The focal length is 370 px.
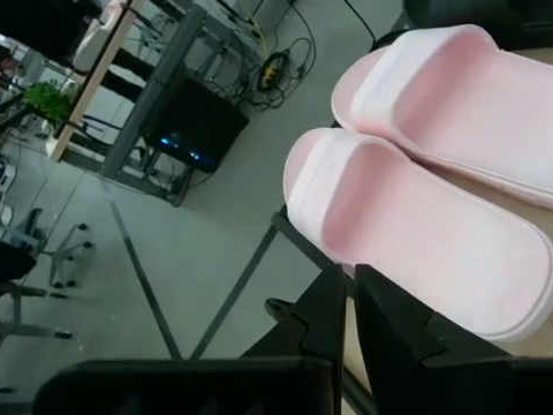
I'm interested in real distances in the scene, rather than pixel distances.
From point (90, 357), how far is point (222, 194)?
1.68 meters

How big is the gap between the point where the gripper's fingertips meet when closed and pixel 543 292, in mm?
141

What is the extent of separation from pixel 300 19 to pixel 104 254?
8.274ft

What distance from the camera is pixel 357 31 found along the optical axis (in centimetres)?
198.5

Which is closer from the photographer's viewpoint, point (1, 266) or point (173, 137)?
point (173, 137)

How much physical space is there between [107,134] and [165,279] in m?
1.23

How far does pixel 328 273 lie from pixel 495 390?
6.0 centimetres

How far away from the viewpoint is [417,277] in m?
0.23

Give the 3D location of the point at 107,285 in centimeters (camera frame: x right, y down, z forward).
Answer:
(-135.3, 62.9, 312.3)

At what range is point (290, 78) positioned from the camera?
2.27 meters

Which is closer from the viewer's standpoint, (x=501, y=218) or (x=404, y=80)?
(x=501, y=218)

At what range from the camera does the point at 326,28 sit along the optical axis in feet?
7.23

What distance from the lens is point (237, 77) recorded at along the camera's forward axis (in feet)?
8.68

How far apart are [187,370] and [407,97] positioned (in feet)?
0.82

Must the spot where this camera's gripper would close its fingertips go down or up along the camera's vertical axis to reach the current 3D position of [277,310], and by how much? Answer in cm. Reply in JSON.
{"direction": "down", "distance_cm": 11.7}

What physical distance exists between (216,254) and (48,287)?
2468 millimetres

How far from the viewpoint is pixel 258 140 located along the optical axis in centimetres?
230.8

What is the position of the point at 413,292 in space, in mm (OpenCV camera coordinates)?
(89, 55, 234)

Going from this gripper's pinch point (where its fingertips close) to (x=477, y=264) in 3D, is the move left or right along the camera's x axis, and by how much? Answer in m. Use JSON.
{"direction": "right", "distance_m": 0.098}

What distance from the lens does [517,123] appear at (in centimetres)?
22.1

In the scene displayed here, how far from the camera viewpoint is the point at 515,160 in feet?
0.70

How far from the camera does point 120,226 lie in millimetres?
3350

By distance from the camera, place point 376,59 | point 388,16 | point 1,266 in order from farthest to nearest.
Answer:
point 1,266 → point 388,16 → point 376,59

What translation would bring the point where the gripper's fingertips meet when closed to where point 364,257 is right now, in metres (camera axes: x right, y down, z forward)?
(0.044, 0.016, 0.158)

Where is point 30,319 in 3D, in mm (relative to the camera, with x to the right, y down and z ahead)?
(-2536, 1166, 4063)

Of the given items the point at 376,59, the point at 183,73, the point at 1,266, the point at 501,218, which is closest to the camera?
the point at 501,218

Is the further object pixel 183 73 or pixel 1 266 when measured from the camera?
pixel 1 266
